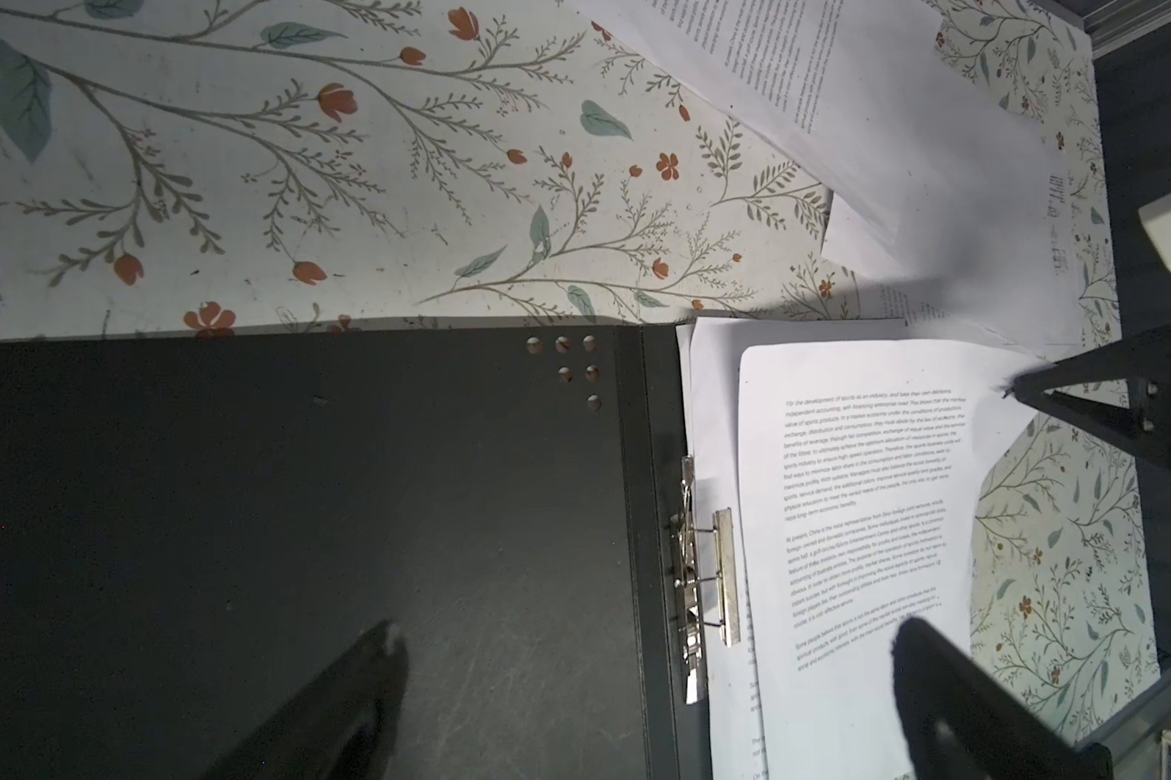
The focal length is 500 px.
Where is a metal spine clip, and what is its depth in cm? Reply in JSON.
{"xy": [684, 522], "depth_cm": 27.8}
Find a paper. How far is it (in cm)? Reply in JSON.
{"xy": [876, 428], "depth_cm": 36.1}
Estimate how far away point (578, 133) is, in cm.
27.6
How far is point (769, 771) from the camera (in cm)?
29.9
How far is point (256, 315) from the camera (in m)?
0.204
